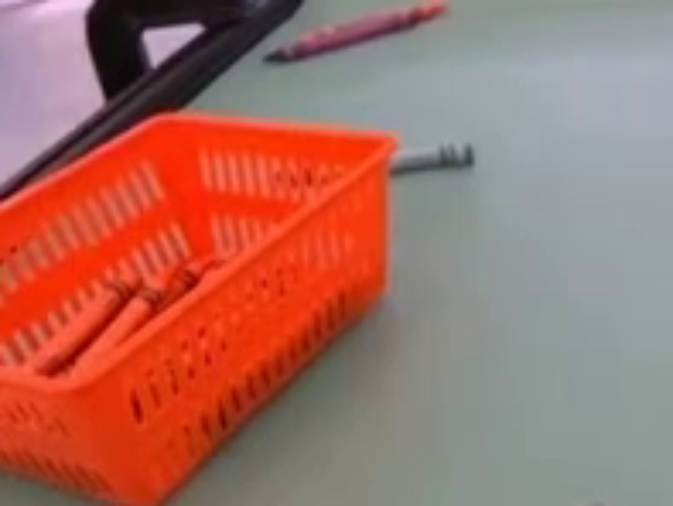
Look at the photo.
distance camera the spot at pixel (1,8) 159.3 in
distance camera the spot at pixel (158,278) 18.6 in
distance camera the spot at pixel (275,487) 14.0 in
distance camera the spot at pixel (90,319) 17.4 in
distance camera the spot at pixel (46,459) 14.5 in
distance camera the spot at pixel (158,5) 28.8 in
